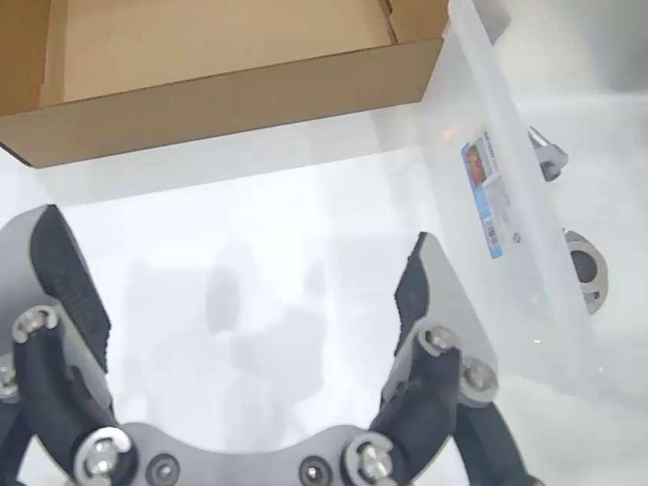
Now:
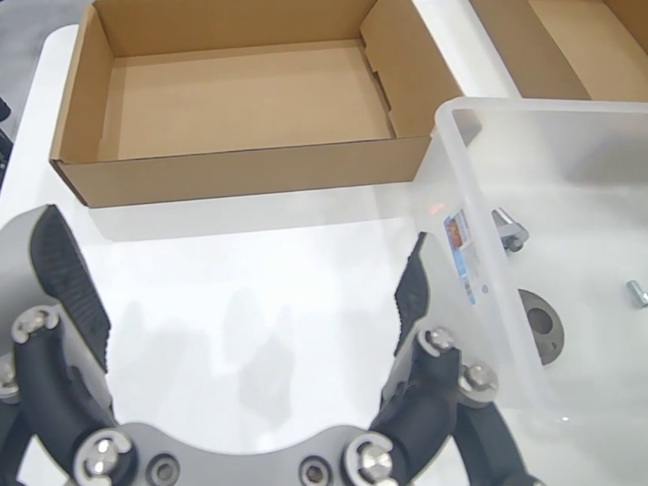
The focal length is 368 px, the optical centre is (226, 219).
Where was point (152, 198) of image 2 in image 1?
[105, 150]
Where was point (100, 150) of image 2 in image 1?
[42, 97]
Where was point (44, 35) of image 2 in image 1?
out of view
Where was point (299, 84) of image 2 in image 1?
out of view
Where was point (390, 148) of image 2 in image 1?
[393, 58]
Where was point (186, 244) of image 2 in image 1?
[149, 202]
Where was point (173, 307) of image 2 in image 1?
[139, 277]
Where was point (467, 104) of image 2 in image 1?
out of view
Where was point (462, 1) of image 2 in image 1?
out of view
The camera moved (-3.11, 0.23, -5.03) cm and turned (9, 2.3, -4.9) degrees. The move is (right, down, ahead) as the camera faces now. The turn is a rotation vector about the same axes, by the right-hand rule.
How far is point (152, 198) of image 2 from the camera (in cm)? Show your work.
Match in image 1: (105, 150)
Lens distortion: small
With the camera's turn undone = (105, 150) rotated by (-9, -2.3, 4.9) degrees = (95, 197)
Disparity in x = 95 - 152 = -57 px
Pixels from centre = 95 - 226 = -131 px
Depth = (focal length * move right - pixels from centre * move ahead) / disparity = (368 * (-3.11) - (-131) * (-5.03)) / (-57) = (-1144.48 - 658.93) / (-57) = -1803.41 / (-57) = 31.6 cm
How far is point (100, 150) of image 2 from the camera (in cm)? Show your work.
Match in image 1: (42, 97)
Lens distortion: small
With the camera's turn undone = (42, 97) rotated by (-9, -2.3, 4.9) degrees = (40, 141)
Disparity in x = 40 - 100 = -60 px
Pixels from centre = 40 - 226 = -186 px
Depth = (focal length * move right - pixels from centre * move ahead) / disparity = (368 * (-3.11) - (-186) * (-5.03)) / (-60) = (-1144.48 - 935.58) / (-60) = -2080.06 / (-60) = 34.7 cm
